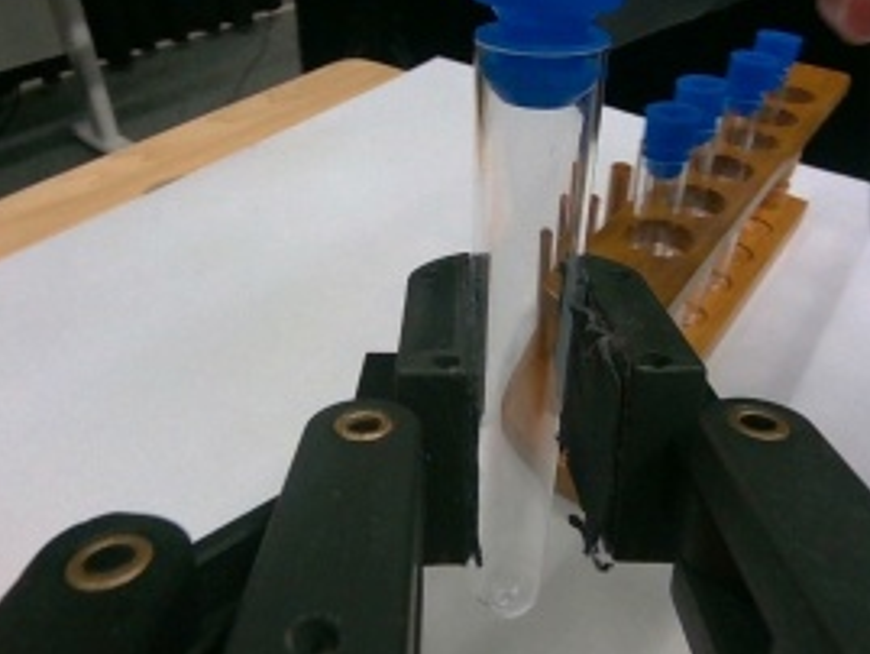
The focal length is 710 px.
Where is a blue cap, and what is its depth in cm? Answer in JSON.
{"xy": [674, 121], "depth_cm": 20.7}
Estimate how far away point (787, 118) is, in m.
0.310
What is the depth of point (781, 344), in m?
0.317
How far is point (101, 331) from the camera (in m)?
0.313
